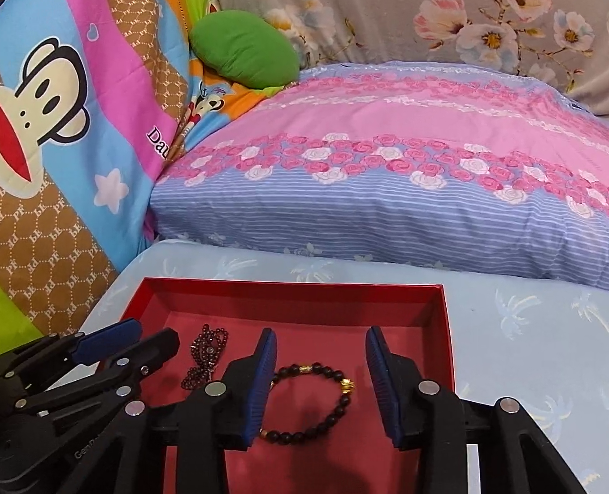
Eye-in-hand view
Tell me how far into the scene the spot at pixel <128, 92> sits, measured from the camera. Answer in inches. roughly 12.9 inches
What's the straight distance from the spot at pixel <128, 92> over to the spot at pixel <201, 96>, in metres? roughly 0.246 metres
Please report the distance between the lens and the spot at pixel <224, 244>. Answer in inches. roughly 14.2 inches
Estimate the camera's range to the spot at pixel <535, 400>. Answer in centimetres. roughly 11.6 centimetres
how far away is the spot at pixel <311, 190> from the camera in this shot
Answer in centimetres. roughly 28.3 centimetres
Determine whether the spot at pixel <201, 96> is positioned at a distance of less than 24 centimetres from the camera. no
